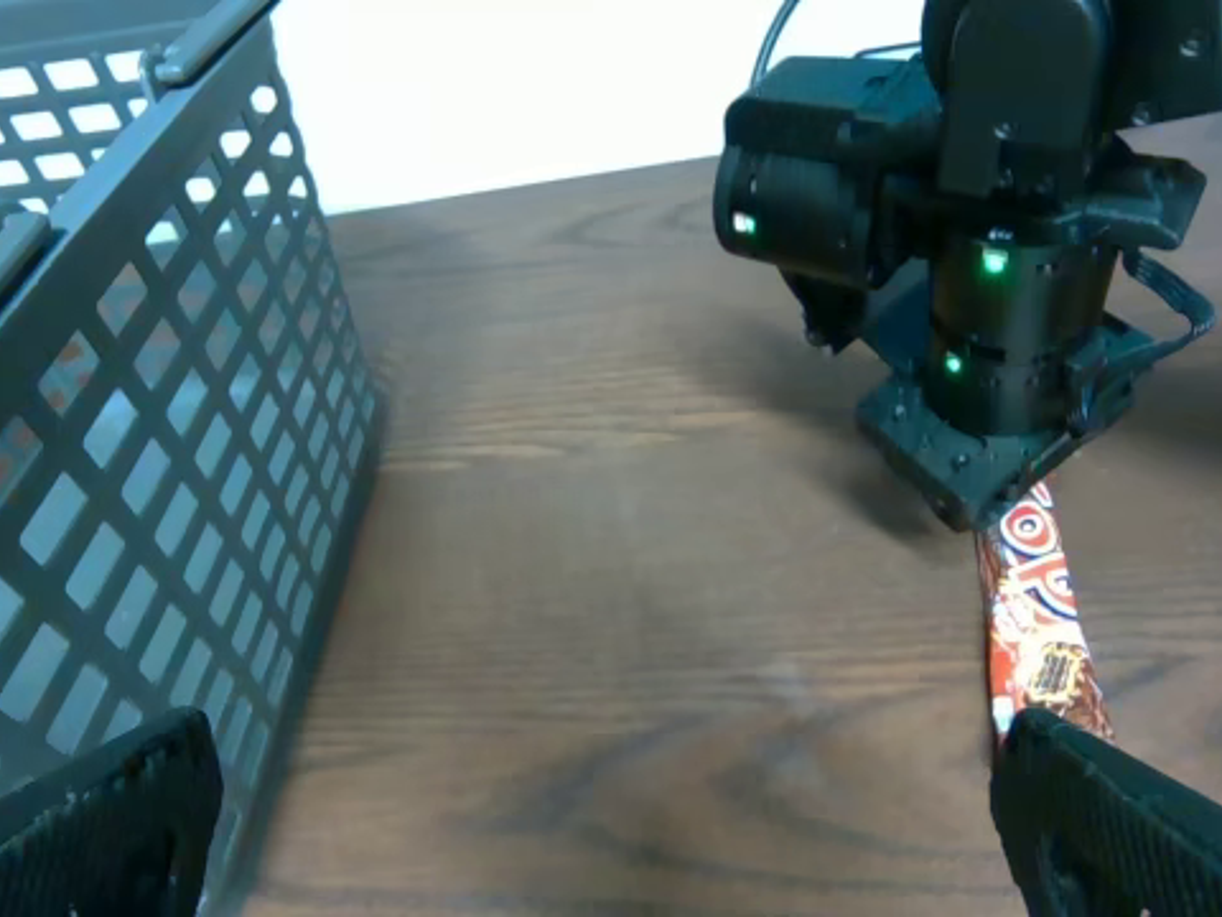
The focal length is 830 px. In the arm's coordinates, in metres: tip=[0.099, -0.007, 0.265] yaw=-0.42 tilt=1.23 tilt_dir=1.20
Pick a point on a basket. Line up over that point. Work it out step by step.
Basket: pixel (80, 411)
Where the gripper would land: below the picture
Error right in the picture ≈ -0.162 m
Error up in the picture ≈ 0.134 m
Picture right, in the arm's axes = (cos(yaw), sin(yaw)) = (cos(-0.42), sin(-0.42)) = (0.913, -0.408)
Picture up, in the arm's axes = (-sin(yaw), cos(yaw)) = (0.408, 0.913)
Move = error right · picture right + error up · picture up = -0.162 · (0.913, -0.408) + 0.134 · (0.408, 0.913) = (-0.093, 0.188) m
Goal = tip + move = (0.099, -0.007) + (-0.093, 0.188) = (0.006, 0.181) m
Length of the move = √((-0.093)² + 0.188²) = 0.210 m
Lined up before moving (within 0.02 m)? 0.210 ≥ 0.02, so no
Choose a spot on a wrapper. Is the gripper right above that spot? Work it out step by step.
Wrapper: pixel (1042, 676)
Where the gripper would land: below the picture
Error right in the picture ≈ 0.157 m
Error up in the picture ≈ 0.136 m
Picture right, in the arm's axes = (cos(yaw), sin(yaw)) = (cos(-0.42), sin(-0.42)) = (0.913, -0.408)
Picture up, in the arm's axes = (-sin(yaw), cos(yaw)) = (0.408, 0.913)
Move = error right · picture right + error up · picture up = 0.157 · (0.913, -0.408) + 0.136 · (0.408, 0.913) = (0.199, 0.060) m
Goal = tip + move = (0.099, -0.007) + (0.199, 0.060) = (0.298, 0.053) m
Length of the move = √(0.199² + 0.060²) = 0.208 m
Lined up (within 0.02 m)? 0.208 ≥ 0.02, so no
